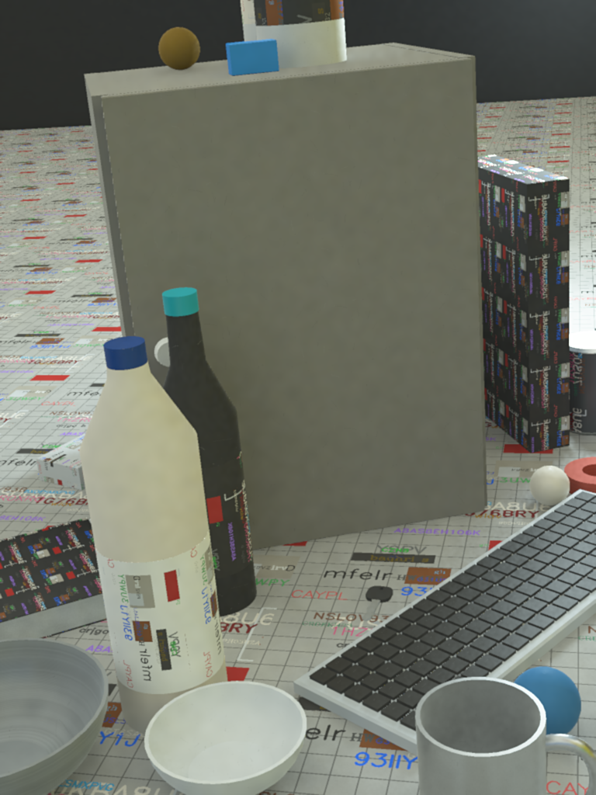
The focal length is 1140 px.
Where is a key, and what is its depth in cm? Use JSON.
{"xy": [375, 598], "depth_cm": 105.4}
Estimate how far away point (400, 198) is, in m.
1.071
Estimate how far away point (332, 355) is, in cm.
111.0
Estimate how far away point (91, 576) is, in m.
1.086
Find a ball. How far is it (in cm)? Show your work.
Pixel: (549, 485)
Edges: (529, 485), (569, 485)
Apparent span = 569 − 529 = 40 px
Physical span ≈ 4.0 cm
Distance = focal length × physical span ÷ apparent span = 1140 × 4.0 ÷ 40 = 114.0 cm
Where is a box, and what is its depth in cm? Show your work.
Pixel: (525, 300)
Edges: (523, 164), (523, 446)
Apparent span = 446 − 164 = 282 px
Physical span ≈ 32.9 cm
Distance = focal length × physical span ÷ apparent span = 1140 × 32.9 ÷ 282 = 133.0 cm
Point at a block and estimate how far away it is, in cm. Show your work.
Pixel: (252, 57)
Edges: (227, 59), (277, 54)
Apparent span = √((277 − 227)² + (59 − 54)²) = 50 px
Physical span ≈ 4.8 cm
Distance = focal length × physical span ÷ apparent span = 1140 × 4.8 ÷ 50 = 109.4 cm
